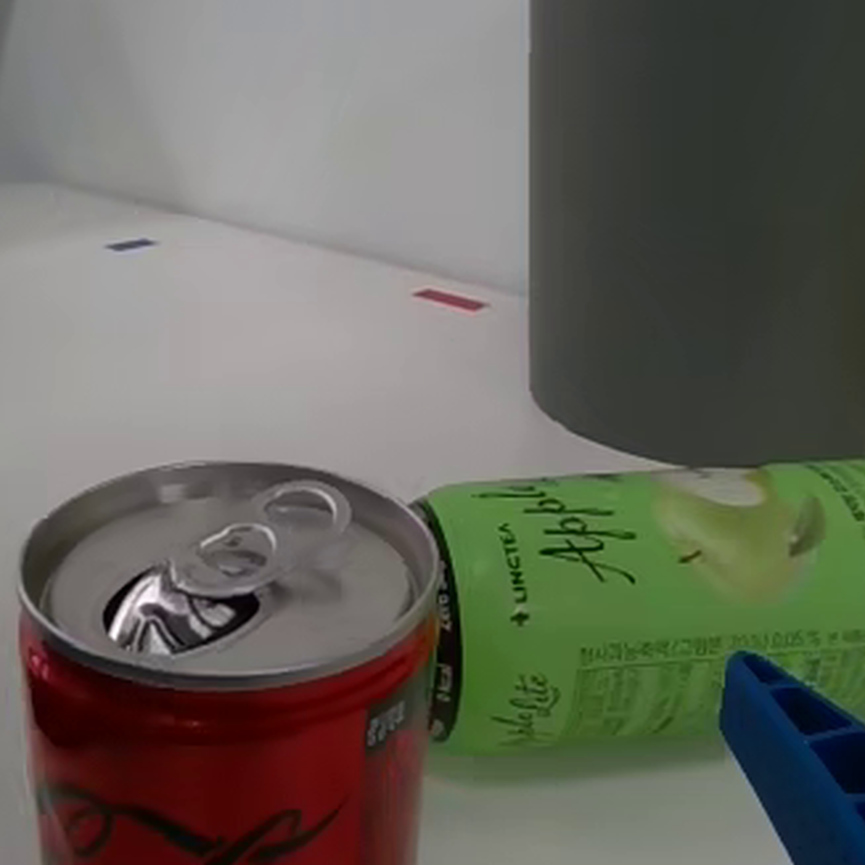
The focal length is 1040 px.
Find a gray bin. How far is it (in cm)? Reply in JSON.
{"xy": [757, 130], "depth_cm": 35.4}
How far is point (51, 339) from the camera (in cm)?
53.7
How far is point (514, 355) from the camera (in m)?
0.537
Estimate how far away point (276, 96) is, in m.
0.751
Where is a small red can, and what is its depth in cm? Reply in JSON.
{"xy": [223, 855], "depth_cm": 11.5}
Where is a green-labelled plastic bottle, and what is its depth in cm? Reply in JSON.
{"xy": [704, 604], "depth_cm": 22.6}
